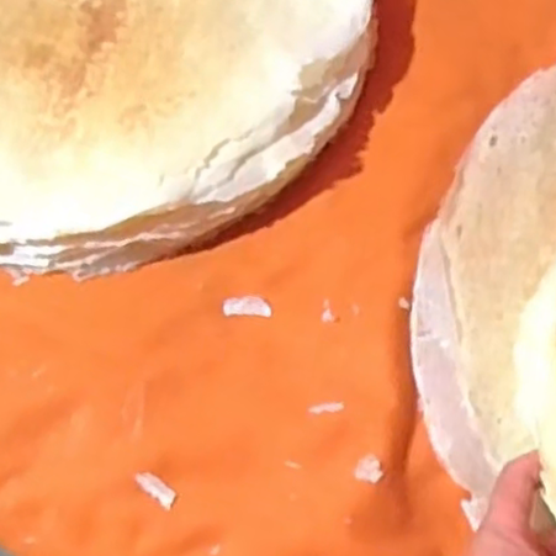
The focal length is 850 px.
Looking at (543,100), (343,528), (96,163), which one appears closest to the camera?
(343,528)

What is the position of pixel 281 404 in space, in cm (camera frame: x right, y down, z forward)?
(0.2, 7.1, 48.7)

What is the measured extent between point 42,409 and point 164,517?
0.300 feet

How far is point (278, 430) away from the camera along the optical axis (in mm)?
479

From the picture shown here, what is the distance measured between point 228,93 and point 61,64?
0.388 ft

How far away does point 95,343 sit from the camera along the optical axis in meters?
0.501

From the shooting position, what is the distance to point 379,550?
0.453m

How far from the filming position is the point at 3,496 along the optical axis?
0.475 m

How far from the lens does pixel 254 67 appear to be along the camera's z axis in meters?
0.528

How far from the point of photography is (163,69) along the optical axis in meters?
0.542

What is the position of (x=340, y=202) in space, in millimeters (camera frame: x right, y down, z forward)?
(39, -48, 538)

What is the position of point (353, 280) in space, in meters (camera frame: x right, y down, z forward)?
(0.045, 0.001, 0.516)

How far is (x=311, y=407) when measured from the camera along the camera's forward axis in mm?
484

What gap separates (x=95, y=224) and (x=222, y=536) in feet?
0.605

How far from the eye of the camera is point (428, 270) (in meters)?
0.514

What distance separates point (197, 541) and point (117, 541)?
0.142 feet

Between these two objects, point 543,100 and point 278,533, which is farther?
point 543,100

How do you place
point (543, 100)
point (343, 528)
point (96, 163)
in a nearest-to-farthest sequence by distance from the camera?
point (343, 528), point (96, 163), point (543, 100)

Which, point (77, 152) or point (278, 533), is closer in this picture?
point (278, 533)

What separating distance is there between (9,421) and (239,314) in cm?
14.5

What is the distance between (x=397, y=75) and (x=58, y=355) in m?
0.291

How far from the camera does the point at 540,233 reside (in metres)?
0.529

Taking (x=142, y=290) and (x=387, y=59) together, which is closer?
(x=142, y=290)
